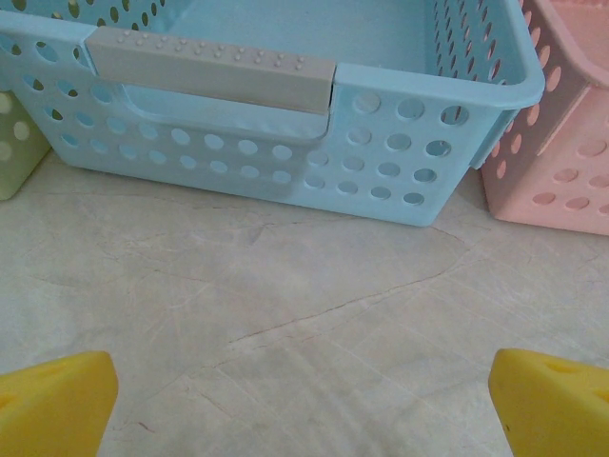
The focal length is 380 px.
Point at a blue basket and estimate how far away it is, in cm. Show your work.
Position in the image: (381, 182)
Edges: (28, 113), (518, 113)
Size in the image = 518 - 28 = 490 px
True size ≈ 19.3 cm
Depth = focal length * true size / size in the image = 380 * 19.3 / 490 = 15.0 cm
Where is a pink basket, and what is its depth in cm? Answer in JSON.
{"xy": [561, 162], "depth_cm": 14.5}
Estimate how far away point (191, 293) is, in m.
0.160
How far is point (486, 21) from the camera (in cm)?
17.1
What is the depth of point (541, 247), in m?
0.180
